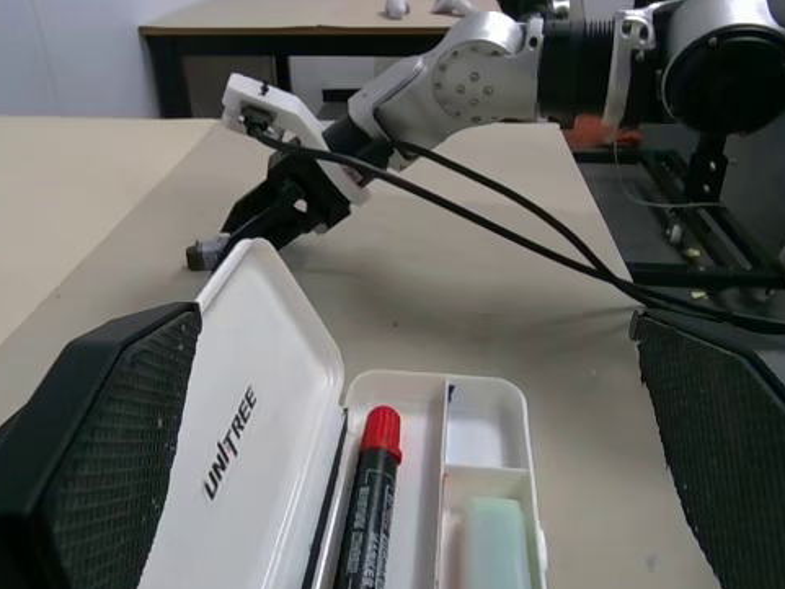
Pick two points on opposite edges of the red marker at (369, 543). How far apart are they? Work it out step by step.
Actual span ≈ 1.7 cm
Opposite edges: (343, 540), (387, 545)
Span in the image = √((387 − 343)² + (545 − 540)²) = 44 px
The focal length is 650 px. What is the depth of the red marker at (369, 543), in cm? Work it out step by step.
Distance = focal length × actual span ÷ span in the image = 650 × 1.7 ÷ 44 = 25.1 cm
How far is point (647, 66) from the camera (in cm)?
34.1
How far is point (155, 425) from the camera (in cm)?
8.4
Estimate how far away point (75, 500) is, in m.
0.062
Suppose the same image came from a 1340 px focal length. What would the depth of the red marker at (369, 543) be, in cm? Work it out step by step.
Distance = focal length × actual span ÷ span in the image = 1340 × 1.7 ÷ 44 = 51.8 cm
